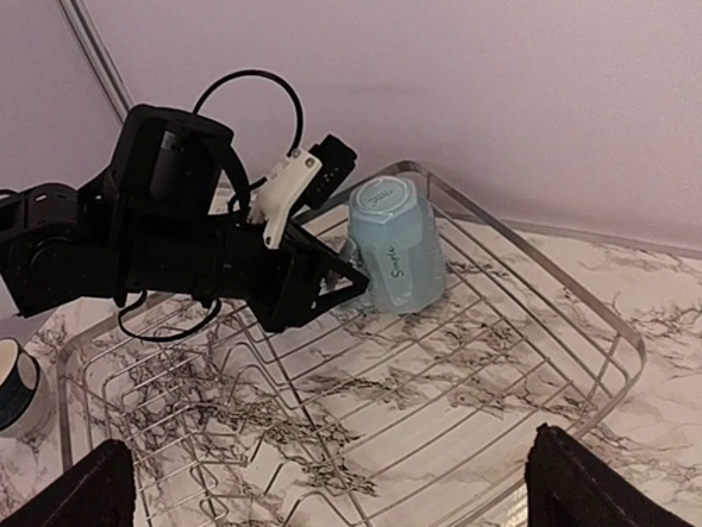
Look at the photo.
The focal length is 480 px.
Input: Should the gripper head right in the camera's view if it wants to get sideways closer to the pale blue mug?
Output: yes
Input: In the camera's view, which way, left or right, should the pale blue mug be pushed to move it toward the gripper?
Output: left
